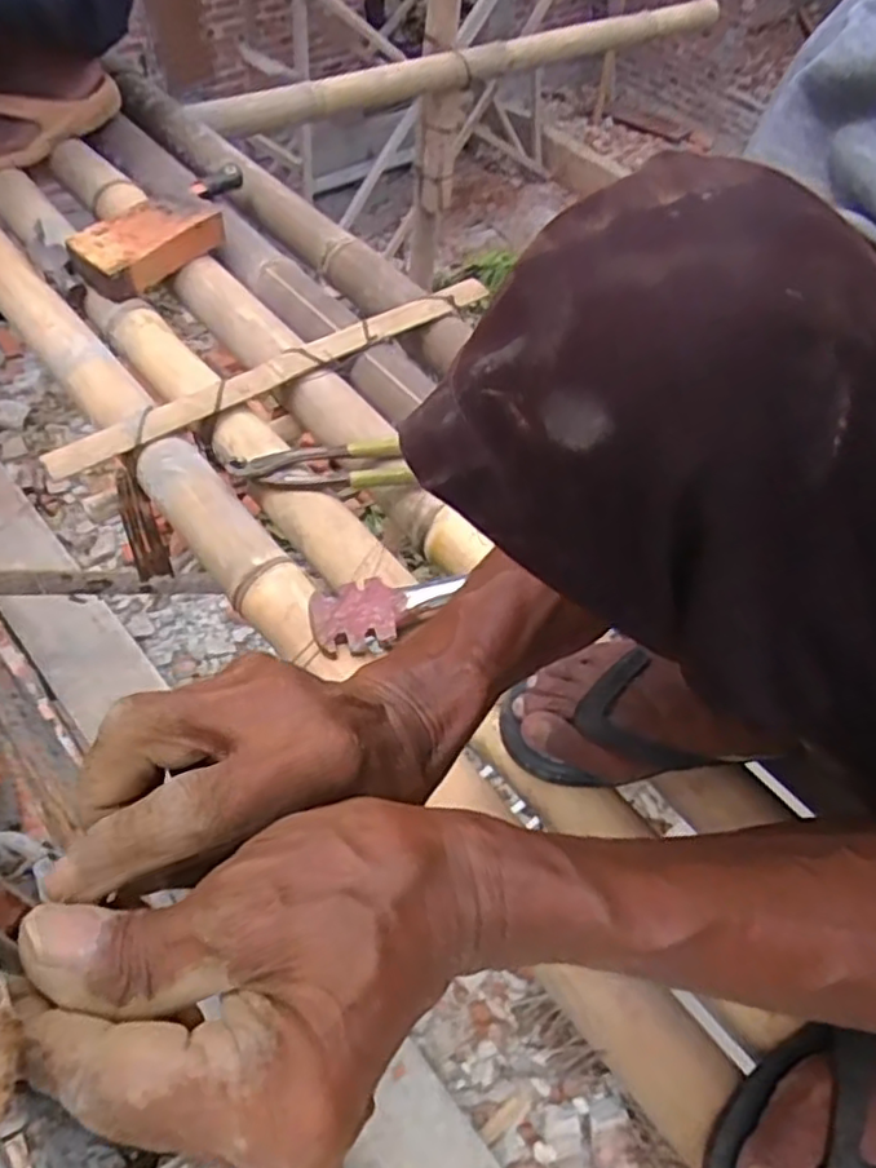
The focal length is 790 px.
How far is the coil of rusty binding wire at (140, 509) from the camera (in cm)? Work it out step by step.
Endpoints: (125, 453), (159, 577)
True size ≈ 12.4 cm
Apparent size = √((159 - 125)² + (577 - 453)²) = 129 px
Depth = focal length · true size / apparent size = 790 · 12.4 / 129 = 75.9 cm
